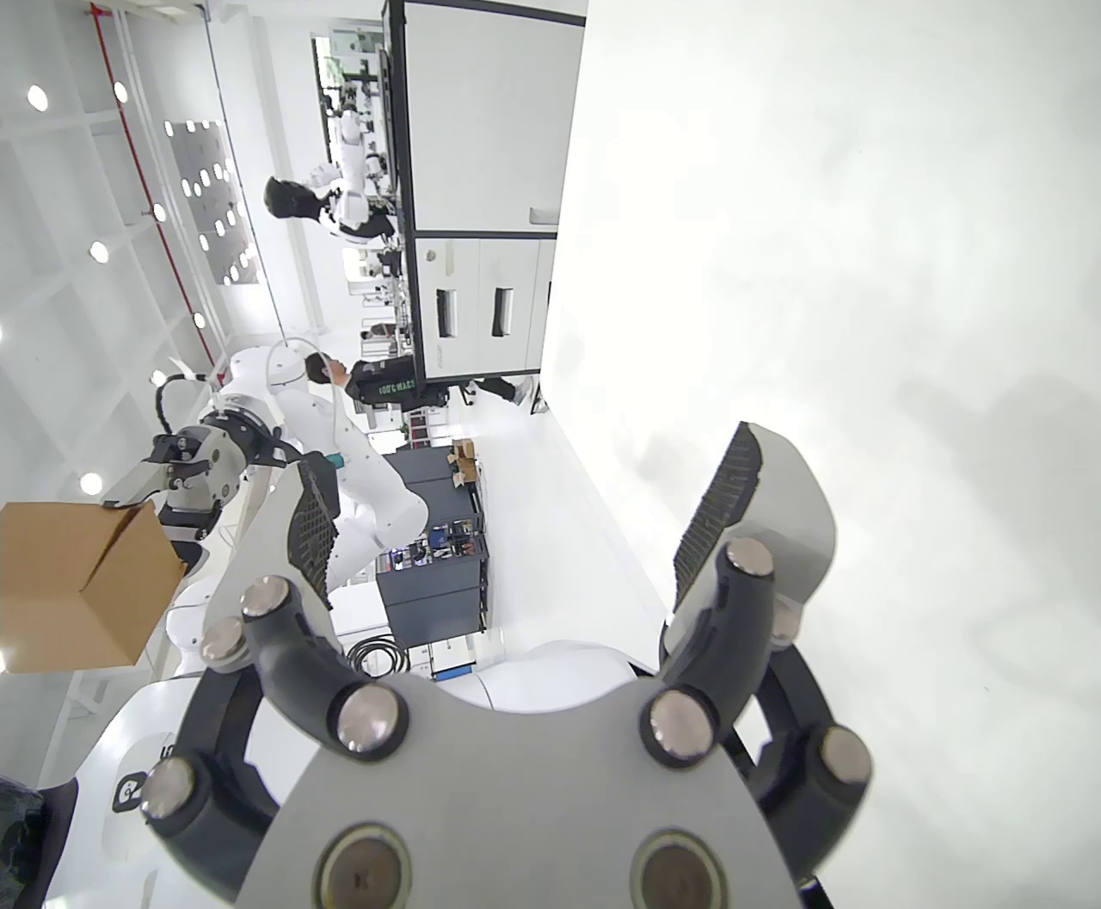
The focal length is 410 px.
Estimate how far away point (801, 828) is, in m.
0.06
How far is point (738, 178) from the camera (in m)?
0.30
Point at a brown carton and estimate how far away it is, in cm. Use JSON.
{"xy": [89, 578], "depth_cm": 23.0}
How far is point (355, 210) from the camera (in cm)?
183.0
